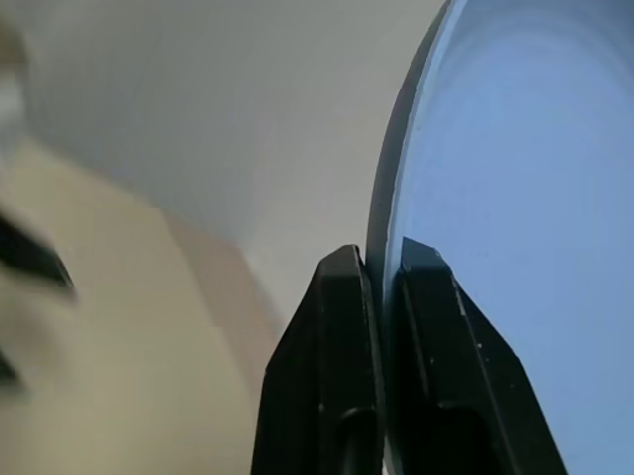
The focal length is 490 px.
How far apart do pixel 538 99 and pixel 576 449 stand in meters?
0.102

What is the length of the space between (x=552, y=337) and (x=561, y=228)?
0.105 ft

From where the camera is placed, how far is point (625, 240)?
0.161 metres

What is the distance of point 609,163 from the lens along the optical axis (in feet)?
0.517

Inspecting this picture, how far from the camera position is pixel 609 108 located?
157mm

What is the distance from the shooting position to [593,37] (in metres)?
0.148

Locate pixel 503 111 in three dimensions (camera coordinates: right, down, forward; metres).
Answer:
(0.050, -0.034, 0.129)

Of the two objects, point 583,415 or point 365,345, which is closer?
point 365,345

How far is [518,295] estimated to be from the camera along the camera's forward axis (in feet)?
0.428

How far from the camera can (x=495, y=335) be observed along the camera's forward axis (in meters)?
0.068

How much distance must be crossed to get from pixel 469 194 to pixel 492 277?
0.89 inches

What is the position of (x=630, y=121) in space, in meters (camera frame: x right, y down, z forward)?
(0.108, -0.040, 0.163)

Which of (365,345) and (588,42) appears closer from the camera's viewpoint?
(365,345)

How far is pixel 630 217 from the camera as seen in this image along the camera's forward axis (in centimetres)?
16.2

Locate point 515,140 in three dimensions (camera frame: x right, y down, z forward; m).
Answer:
(0.054, -0.027, 0.132)

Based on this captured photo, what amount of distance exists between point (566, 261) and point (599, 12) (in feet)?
0.257

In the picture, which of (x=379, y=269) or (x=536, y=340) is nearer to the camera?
(x=379, y=269)

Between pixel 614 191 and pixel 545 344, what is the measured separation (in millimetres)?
62

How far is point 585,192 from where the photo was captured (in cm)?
15.0

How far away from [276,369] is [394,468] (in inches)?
1.03

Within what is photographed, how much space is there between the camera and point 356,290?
72 mm
